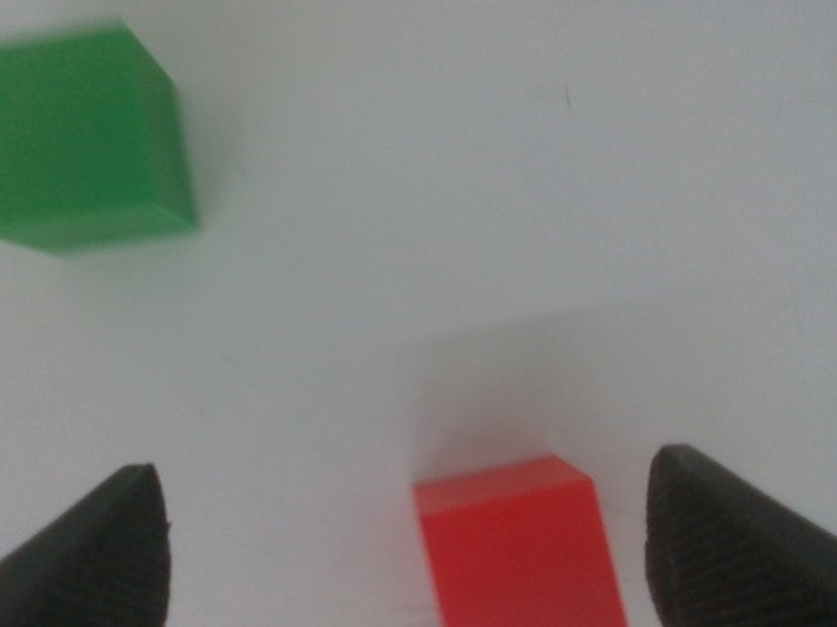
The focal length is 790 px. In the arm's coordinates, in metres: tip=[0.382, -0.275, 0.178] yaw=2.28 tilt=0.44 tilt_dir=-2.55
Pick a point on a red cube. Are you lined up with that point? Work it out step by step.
Red cube: at (518, 556)
Where the gripper would land: (386, 439)
Gap right in the picture: about 0.033 m
Gap up in the picture: about -0.027 m
Picture right, in the arm's axes = (cos(yaw), sin(yaw)) = (cos(2.28), sin(2.28)) = (-0.651, 0.759)
Picture up, in the arm's axes = (-sin(yaw), cos(yaw)) = (-0.759, -0.651)
Move = gap right * picture right + gap up * picture up = 0.033 * (-0.651, 0.759) + (-0.027) * (-0.759, -0.651) = (-0.001, 0.043) m
Goal = tip + move = (0.382, -0.275) + (-0.001, 0.043) = (0.381, -0.232) m
Length of the move = sqrt((-0.001)^2 + 0.043^2) = 0.043 m
Lined up (within 0.02 m)? 0.043 >= 0.02, so no
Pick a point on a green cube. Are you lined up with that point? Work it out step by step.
Green cube: at (72, 133)
Where the gripper would land: (386, 439)
Gap right in the picture: about -0.083 m
Gap up in the picture: about 0.089 m
Picture right, in the arm's axes = (cos(yaw), sin(yaw)) = (cos(2.28), sin(2.28)) = (-0.651, 0.759)
Picture up, in the arm's axes = (-sin(yaw), cos(yaw)) = (-0.759, -0.651)
Move = gap right * picture right + gap up * picture up = -0.083 * (-0.651, 0.759) + 0.089 * (-0.759, -0.651) = (-0.014, -0.121) m
Goal = tip + move = (0.382, -0.275) + (-0.014, -0.121) = (0.368, -0.396) m
Length of the move = sqrt((-0.014)^2 + (-0.121)^2) = 0.122 m
Lined up (within 0.02 m)? 0.122 >= 0.02, so no
